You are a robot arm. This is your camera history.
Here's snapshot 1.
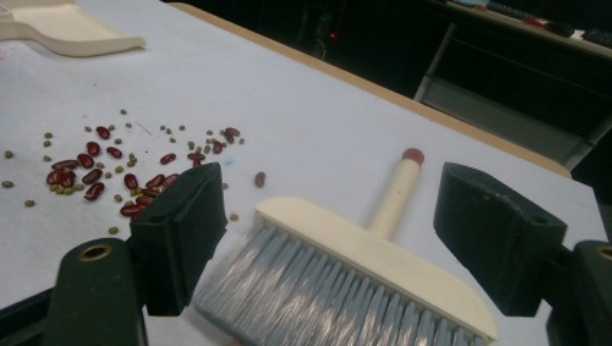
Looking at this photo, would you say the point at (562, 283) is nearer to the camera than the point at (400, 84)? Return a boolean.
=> true
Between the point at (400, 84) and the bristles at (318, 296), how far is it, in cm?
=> Around 174 centimetres.
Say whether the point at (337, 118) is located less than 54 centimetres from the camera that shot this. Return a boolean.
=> true
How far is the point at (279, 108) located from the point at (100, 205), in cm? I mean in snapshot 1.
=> Approximately 21 centimetres.
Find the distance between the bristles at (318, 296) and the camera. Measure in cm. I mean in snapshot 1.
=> It's 18 centimetres away.
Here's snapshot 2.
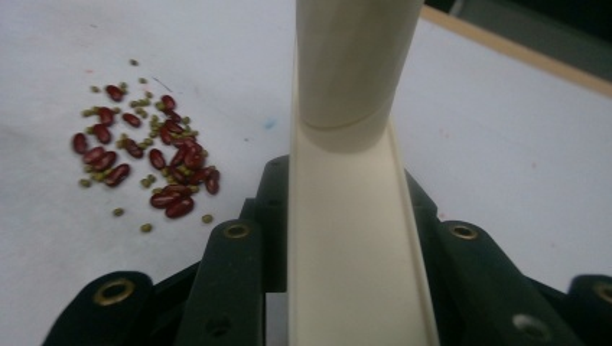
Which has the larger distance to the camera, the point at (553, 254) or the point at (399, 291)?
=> Farther: the point at (553, 254)
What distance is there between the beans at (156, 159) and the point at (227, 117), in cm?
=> Roughly 6 centimetres.
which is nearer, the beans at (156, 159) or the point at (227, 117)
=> The beans at (156, 159) is closest.
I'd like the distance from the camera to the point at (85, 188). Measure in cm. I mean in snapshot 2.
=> Estimated at 17 centimetres.
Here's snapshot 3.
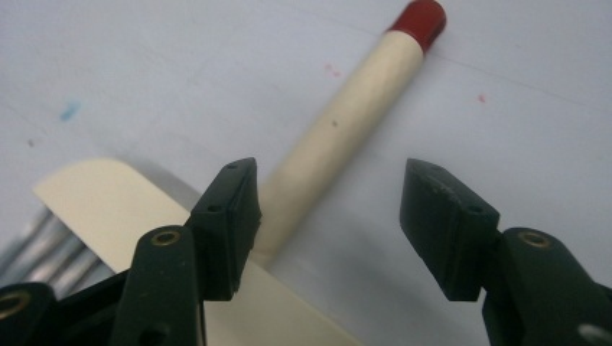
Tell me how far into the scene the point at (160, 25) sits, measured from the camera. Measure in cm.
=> Maybe 18 centimetres.
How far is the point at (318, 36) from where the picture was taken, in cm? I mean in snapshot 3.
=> Maybe 17 centimetres.
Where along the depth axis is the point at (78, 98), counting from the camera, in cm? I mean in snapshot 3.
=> Looks like 17 centimetres.
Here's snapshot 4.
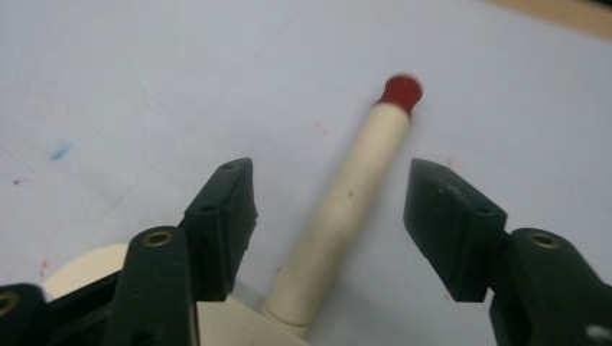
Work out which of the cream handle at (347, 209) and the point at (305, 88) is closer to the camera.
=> the cream handle at (347, 209)
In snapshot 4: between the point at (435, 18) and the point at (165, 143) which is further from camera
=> I think the point at (435, 18).
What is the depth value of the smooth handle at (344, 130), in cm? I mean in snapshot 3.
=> Estimated at 13 centimetres.
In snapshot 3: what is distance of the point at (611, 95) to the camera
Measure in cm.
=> About 15 centimetres.
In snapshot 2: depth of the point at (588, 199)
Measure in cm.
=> Around 23 centimetres.
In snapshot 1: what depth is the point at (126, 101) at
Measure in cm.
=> Close to 31 centimetres.
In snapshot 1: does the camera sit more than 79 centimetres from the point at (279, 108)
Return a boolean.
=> false
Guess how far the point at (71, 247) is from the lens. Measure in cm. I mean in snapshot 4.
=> Roughly 14 centimetres.
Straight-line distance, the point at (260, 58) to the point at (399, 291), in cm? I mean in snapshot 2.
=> Close to 25 centimetres.
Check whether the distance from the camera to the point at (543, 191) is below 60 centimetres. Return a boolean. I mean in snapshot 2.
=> true
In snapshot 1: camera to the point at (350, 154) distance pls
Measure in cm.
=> Close to 32 centimetres.
